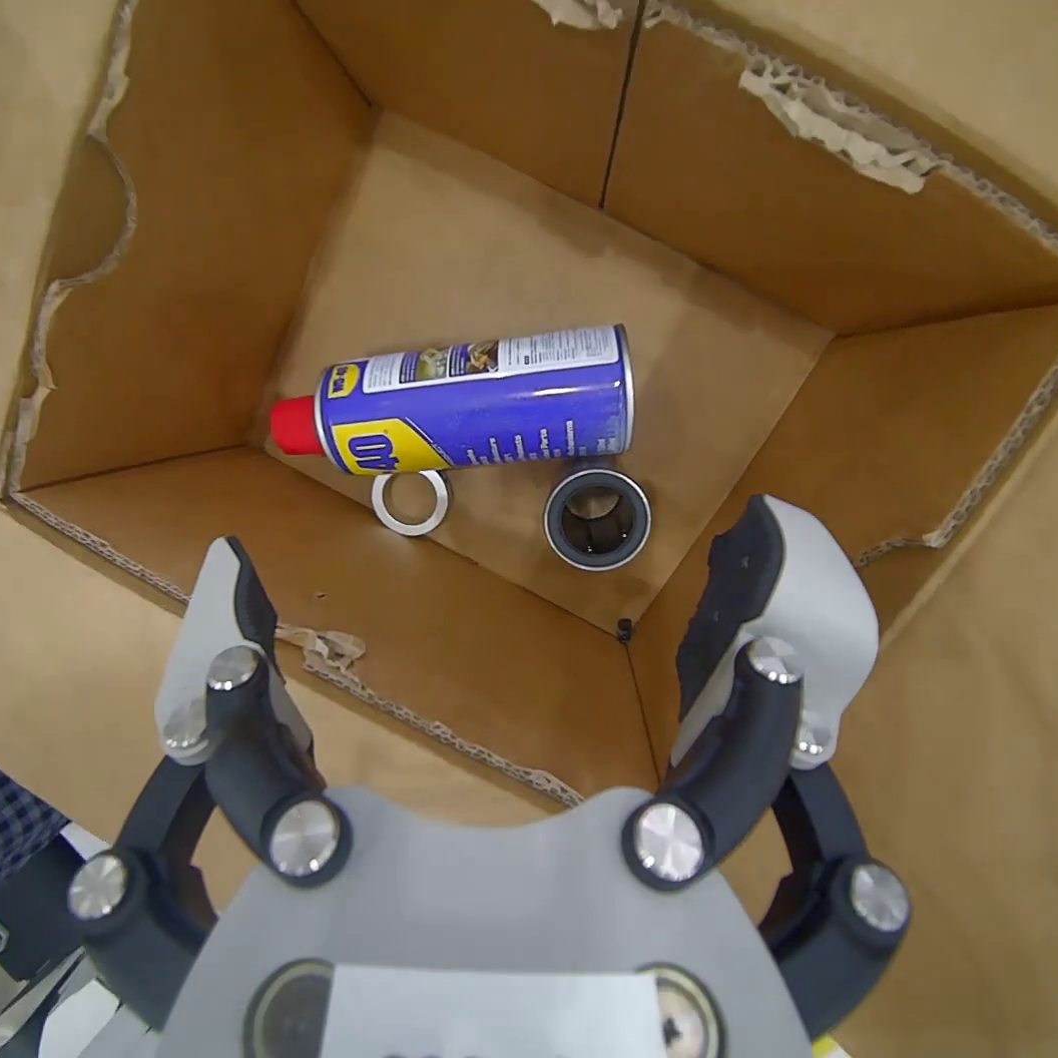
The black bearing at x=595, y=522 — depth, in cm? It's about 26.0cm away.
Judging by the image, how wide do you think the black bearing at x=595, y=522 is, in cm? That'd be about 5.1cm.
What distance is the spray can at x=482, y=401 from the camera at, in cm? Approximately 22.9cm.
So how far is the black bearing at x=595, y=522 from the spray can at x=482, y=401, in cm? Approximately 9.0cm.
